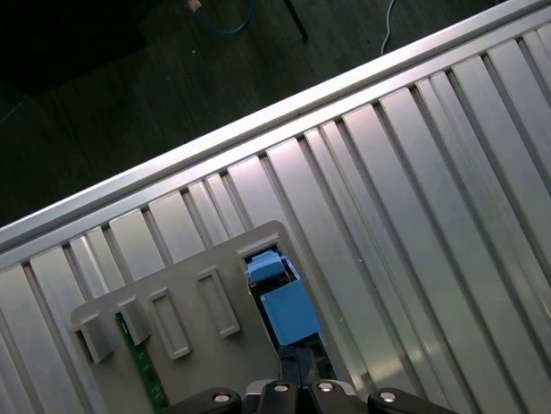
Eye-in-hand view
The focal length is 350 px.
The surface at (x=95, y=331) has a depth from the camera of 0.295 metres.
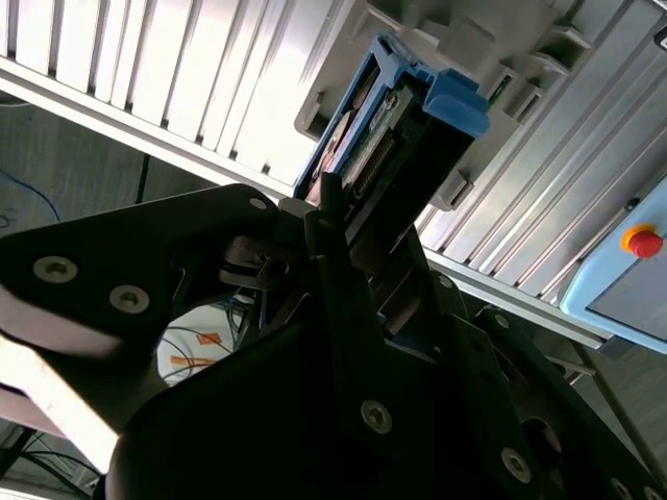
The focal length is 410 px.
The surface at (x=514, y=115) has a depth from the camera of 0.401 metres.
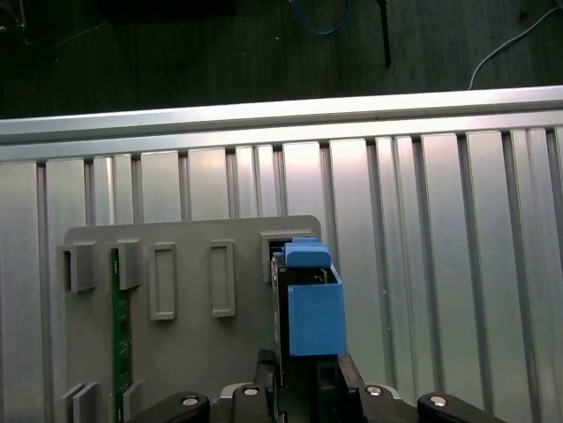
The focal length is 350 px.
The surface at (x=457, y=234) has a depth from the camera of 0.292 metres.
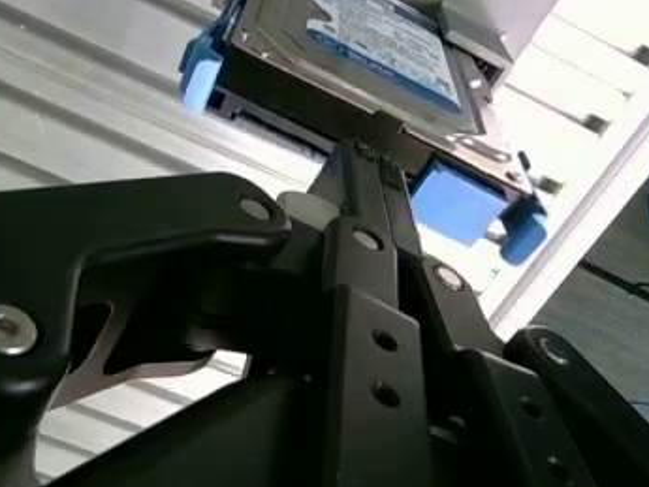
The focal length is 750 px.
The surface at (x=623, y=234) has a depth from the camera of 1.374 metres.
